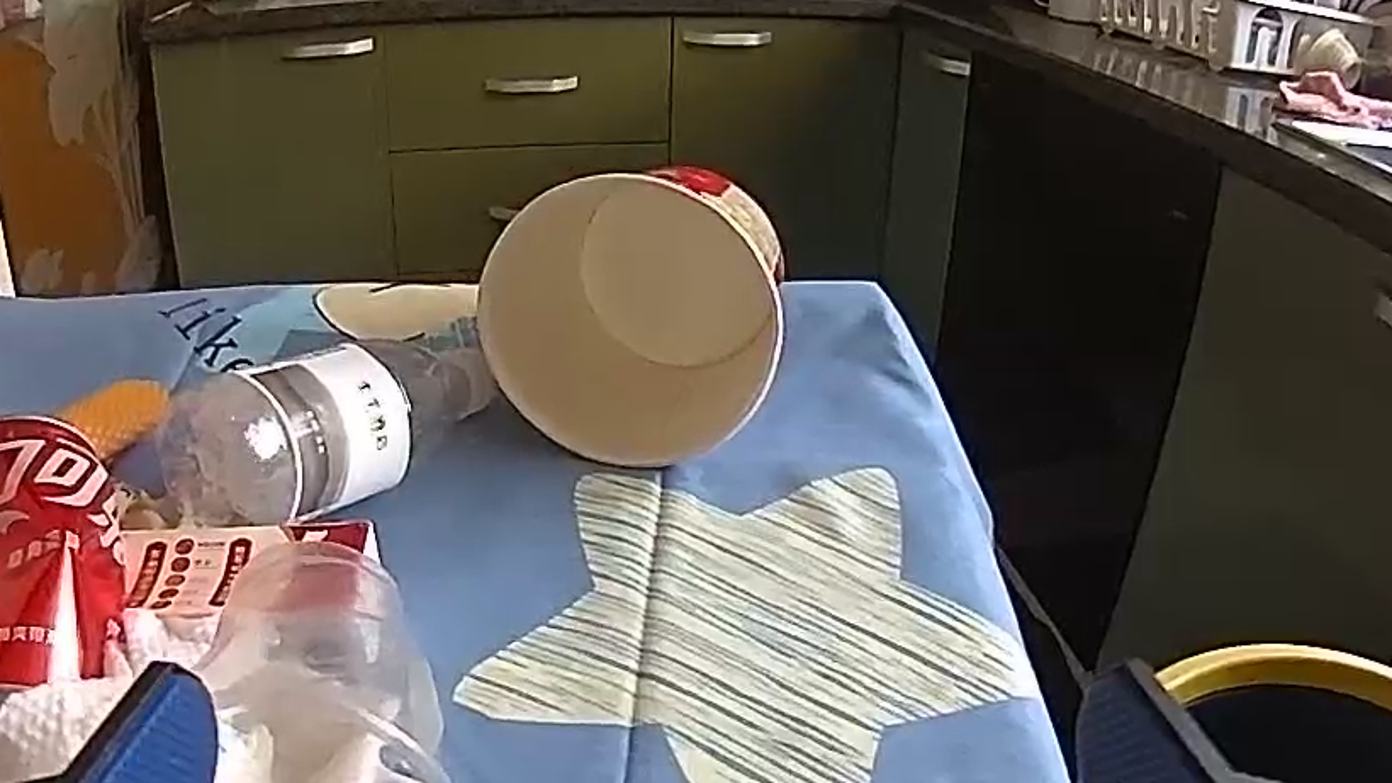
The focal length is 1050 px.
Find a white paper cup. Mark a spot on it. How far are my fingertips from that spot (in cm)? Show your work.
Where the fingertips would meet: at (651, 671), depth ≈ 12.9 cm
White paper cup: at (632, 325), depth ≈ 46.9 cm
Forward = object depth − fingertip depth = 46.9 − 12.9 = 34.0 cm
Right of the fingertips ≈ -0.6 cm
Down from the fingertips ≈ -6.3 cm
Straight-line distance = √(forward² + right² + down²) = √(34.0² + (-0.6)² + (-6.3)²) = 34.6 cm
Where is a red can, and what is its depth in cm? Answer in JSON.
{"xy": [28, 586], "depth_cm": 27.0}
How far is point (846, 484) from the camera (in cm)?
45.7
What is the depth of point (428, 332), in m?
0.56
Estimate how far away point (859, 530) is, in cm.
42.8
